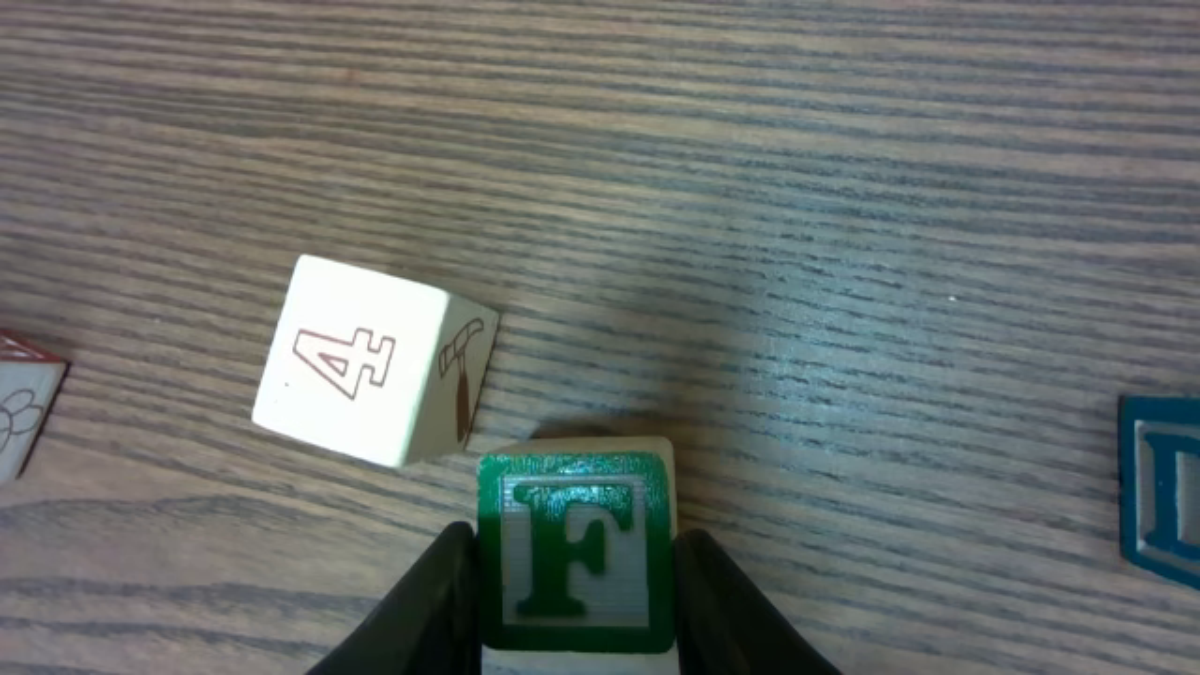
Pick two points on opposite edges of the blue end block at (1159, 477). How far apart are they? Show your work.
Real size ≈ 2.9 cm
Edge pixels: (1159, 398), (1159, 572)
Size in the image = 572 − 398 = 174 px
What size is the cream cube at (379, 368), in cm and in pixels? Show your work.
Real size ≈ 3.8 cm
Edge pixels: (275, 338), (477, 396)
Size in the image = √((477 − 275)² + (396 − 338)²) = 210 px
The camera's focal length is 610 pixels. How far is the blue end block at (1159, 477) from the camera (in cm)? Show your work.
Depth = focal length × real size ÷ size in the image = 610 × 2.9 ÷ 174 = 10.2 cm
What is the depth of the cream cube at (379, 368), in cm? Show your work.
Depth = focal length × real size ÷ size in the image = 610 × 3.8 ÷ 210 = 11.0 cm
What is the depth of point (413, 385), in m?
0.100
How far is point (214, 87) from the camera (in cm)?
14.7
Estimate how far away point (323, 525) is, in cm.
13.2
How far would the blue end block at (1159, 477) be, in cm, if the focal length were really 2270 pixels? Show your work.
Depth = focal length × real size ÷ size in the image = 2270 × 2.9 ÷ 174 = 37.8 cm
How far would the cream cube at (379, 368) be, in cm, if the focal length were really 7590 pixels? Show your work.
Depth = focal length × real size ÷ size in the image = 7590 × 3.8 ÷ 210 = 137.3 cm
